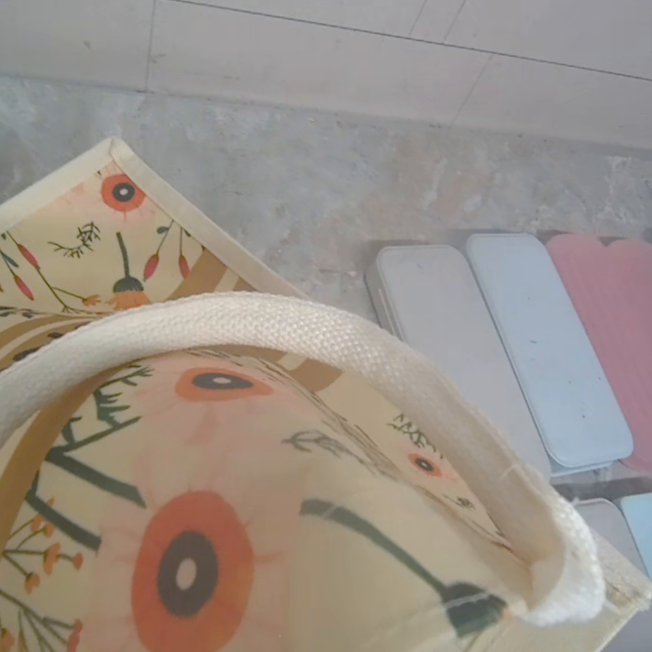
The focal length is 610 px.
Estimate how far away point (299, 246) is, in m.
0.508
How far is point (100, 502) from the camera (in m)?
0.143
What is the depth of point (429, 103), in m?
0.630
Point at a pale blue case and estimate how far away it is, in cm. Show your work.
Location: (587, 438)
Opposite edges: (504, 234), (599, 468)
Apparent size = sqrt((599 - 504)**2 + (468 - 234)**2) = 253 px
Physical size ~ 20.1 cm
Depth = focal length * physical size / apparent size = 610 * 20.1 / 253 = 48.5 cm
